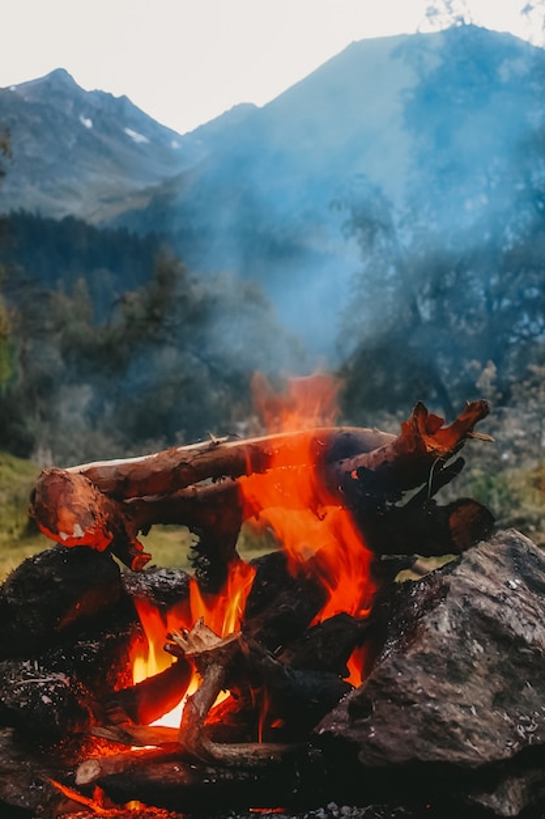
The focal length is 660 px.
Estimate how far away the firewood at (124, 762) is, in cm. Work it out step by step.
Edge pixels: (75, 781), (176, 743)
Real size ≈ 41.2 cm
Apparent size = √((176 - 75)² + (781 - 743)²) = 108 px
Distance = focal length · real size / apparent size = 660 · 41.2 / 108 = 251.8 cm
